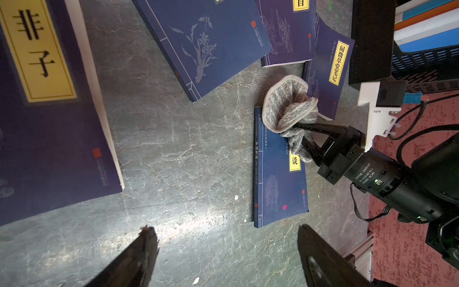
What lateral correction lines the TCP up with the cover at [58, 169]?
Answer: Left: 129 millimeters
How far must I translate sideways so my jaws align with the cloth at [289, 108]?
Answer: Right: 97 millimeters
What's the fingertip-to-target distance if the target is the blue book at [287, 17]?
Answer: 337 millimeters
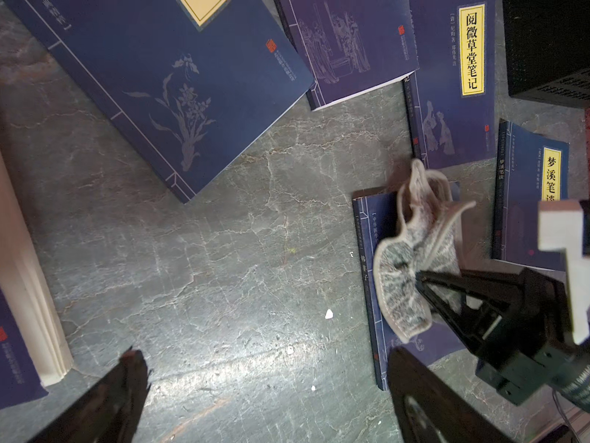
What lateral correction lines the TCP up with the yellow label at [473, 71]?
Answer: Right: 253 millimeters
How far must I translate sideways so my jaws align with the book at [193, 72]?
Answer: Left: 53 millimeters
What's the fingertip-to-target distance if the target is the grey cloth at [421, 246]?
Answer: 205 millimeters
